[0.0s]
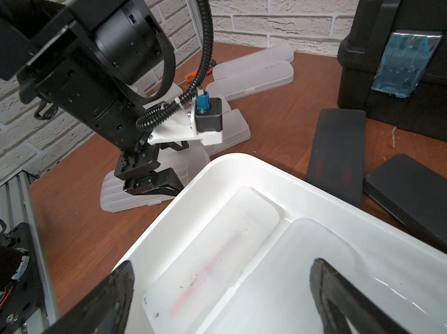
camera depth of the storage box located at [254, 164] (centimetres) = 25.2
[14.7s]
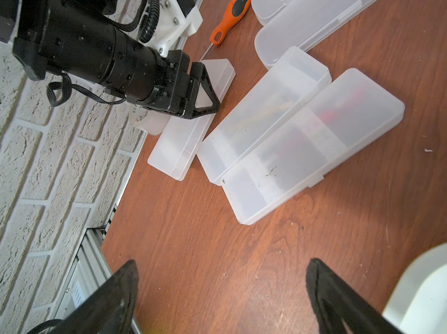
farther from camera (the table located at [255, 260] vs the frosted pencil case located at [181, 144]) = frosted pencil case
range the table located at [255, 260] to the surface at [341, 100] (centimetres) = 20.4
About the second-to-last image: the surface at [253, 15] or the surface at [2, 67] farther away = surface at [253, 15]
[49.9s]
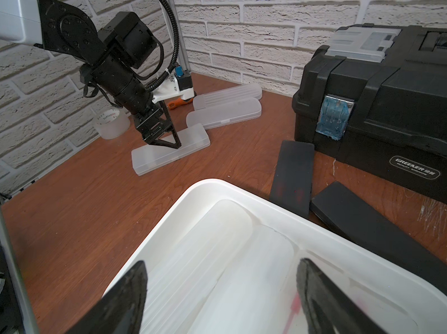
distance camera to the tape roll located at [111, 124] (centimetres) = 57.1
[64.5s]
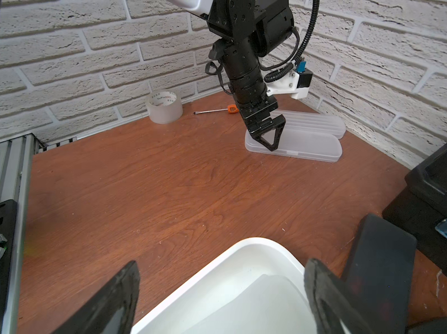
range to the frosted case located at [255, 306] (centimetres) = 22.6
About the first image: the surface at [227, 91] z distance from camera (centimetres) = 46.9
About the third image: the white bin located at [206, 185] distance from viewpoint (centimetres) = 32.8
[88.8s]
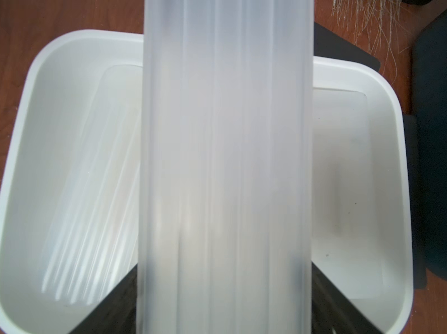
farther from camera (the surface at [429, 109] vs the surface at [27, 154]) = surface at [429, 109]
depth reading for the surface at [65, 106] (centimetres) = 18.4
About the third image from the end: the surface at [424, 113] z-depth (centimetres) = 23.6
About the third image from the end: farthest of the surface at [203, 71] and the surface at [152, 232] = surface at [203, 71]
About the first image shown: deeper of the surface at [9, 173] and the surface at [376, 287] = surface at [9, 173]
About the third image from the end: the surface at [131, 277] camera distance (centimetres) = 8.1
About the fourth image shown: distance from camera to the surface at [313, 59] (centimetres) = 54.7
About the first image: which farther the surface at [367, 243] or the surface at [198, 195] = surface at [198, 195]
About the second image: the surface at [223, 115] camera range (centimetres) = 32.5
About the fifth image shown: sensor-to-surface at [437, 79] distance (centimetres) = 22.7
